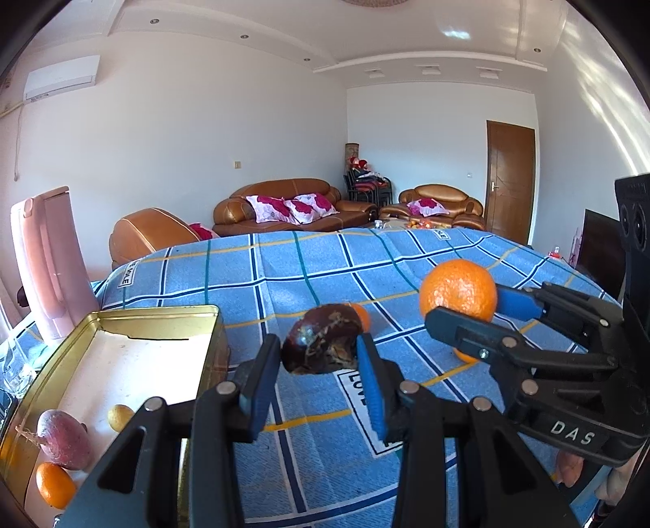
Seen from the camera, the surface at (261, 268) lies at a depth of 0.380 meters.
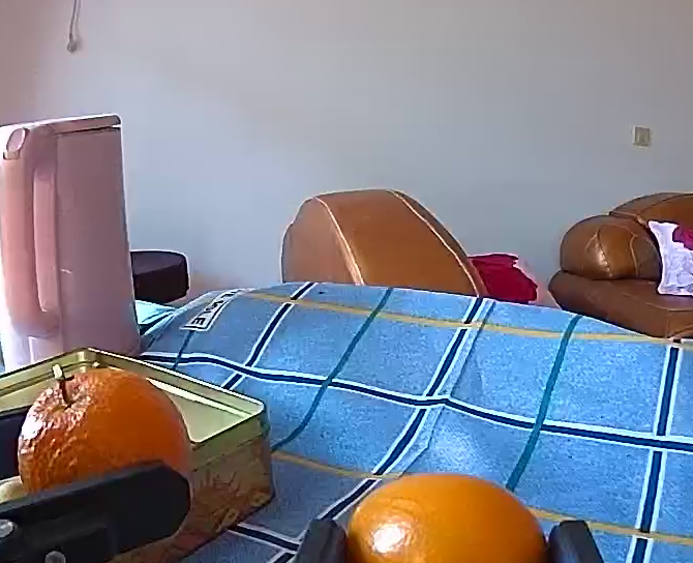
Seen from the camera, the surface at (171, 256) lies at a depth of 2.295 meters.
